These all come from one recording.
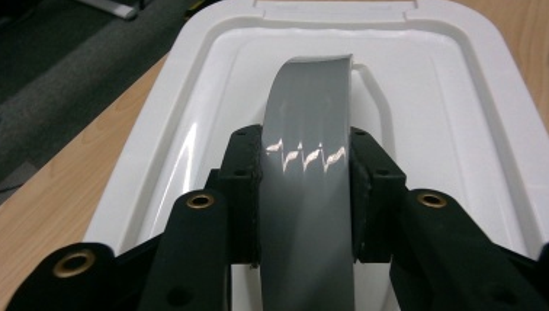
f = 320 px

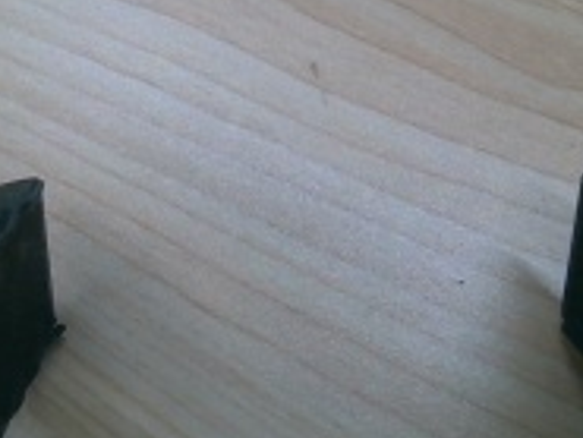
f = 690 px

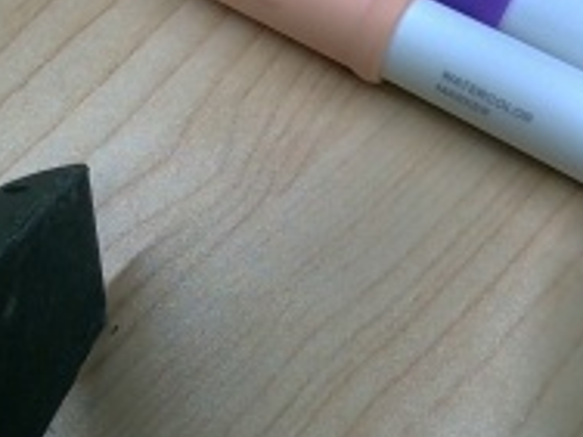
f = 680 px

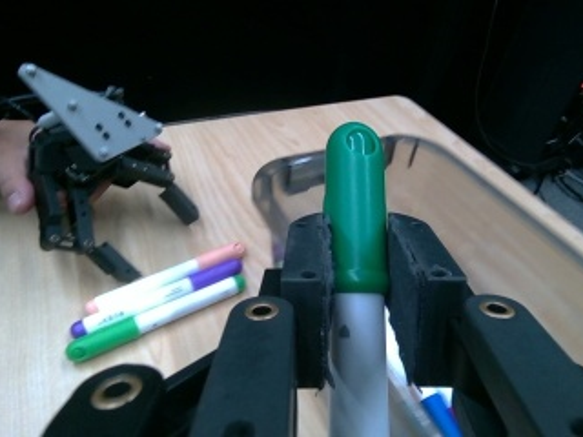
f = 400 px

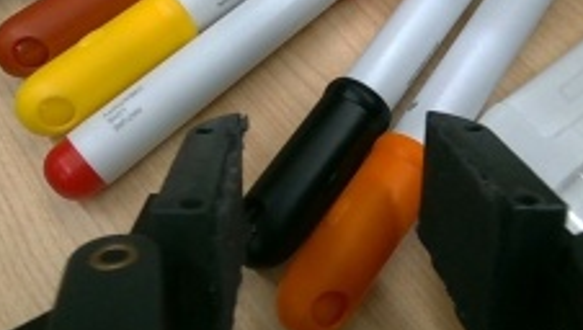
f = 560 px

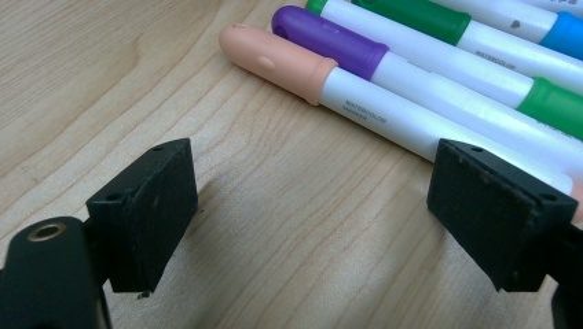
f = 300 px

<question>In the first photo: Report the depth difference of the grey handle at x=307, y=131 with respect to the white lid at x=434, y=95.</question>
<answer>I'd say -0.117 meters.</answer>
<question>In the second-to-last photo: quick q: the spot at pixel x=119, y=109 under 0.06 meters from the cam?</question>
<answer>No.</answer>
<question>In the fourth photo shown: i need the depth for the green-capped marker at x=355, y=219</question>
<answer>0.112 meters.</answer>
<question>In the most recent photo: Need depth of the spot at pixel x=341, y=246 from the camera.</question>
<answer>It's 0.095 meters away.</answer>
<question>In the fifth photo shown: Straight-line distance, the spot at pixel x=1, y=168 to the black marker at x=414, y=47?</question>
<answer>roughly 0.108 meters</answer>
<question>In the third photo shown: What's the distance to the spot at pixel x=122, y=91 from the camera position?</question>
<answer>Around 0.118 meters.</answer>
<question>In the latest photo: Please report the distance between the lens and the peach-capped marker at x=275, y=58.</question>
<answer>0.108 meters.</answer>
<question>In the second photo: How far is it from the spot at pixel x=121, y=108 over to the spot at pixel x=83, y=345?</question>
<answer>Estimated: 0.042 meters.</answer>
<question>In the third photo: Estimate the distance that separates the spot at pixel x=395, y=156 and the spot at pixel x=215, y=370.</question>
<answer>It's about 0.045 meters.</answer>
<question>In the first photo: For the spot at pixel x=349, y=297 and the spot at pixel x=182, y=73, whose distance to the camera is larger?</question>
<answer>That's the spot at pixel x=182, y=73.</answer>
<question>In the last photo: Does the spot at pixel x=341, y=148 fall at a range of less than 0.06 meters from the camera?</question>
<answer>No.</answer>
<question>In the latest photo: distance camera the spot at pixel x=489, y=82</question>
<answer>0.105 meters, roughly.</answer>
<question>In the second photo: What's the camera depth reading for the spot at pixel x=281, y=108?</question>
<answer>Roughly 0.120 meters from the viewpoint.</answer>
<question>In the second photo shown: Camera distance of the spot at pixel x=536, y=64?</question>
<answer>It's about 0.126 meters away.</answer>
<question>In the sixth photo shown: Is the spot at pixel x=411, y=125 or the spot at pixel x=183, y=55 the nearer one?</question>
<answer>The spot at pixel x=411, y=125 is closer.</answer>
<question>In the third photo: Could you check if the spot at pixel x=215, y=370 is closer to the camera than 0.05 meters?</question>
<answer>No.</answer>
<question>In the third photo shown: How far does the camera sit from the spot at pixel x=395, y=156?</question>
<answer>Approximately 0.111 meters.</answer>
